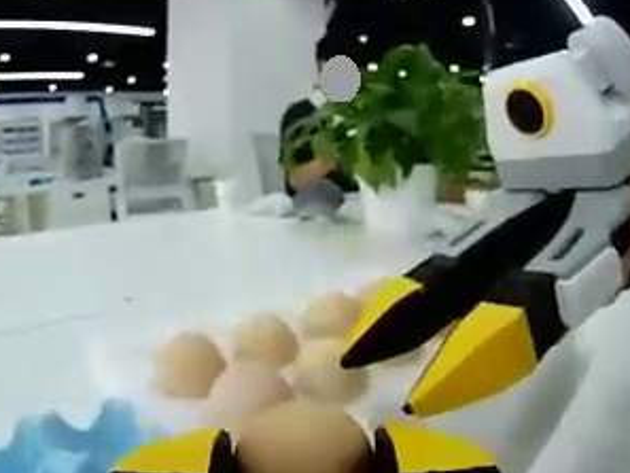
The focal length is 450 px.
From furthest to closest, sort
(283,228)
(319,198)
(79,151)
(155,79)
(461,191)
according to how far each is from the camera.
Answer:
(155,79)
(79,151)
(319,198)
(283,228)
(461,191)

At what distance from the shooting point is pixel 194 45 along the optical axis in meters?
3.58

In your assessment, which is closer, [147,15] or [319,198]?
[319,198]

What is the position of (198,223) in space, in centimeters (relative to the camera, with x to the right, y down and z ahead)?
(-25.7, -2.7, 97.0)

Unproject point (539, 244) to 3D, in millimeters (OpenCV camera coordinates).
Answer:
(116, 5, 212)

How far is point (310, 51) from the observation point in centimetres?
377.8

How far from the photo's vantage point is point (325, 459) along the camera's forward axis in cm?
10.0

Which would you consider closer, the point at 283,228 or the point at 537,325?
the point at 537,325

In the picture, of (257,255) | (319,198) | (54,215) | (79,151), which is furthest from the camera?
(79,151)

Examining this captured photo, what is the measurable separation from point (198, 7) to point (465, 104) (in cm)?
355.0

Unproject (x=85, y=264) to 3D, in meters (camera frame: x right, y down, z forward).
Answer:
(-0.342, 0.044, 0.613)

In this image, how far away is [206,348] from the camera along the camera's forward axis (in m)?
0.23

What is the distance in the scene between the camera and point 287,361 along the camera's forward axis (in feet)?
0.83

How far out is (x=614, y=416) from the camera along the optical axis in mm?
216

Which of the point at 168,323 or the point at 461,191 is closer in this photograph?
the point at 168,323

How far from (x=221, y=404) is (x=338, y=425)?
98 mm

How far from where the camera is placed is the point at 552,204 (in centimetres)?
20.4

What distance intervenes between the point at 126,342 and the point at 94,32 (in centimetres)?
579.8

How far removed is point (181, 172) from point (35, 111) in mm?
3446

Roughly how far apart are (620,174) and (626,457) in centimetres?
15.0

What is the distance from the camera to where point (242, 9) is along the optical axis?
128.68 inches

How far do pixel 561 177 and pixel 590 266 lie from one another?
5.9cm

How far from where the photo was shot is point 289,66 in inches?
142.93
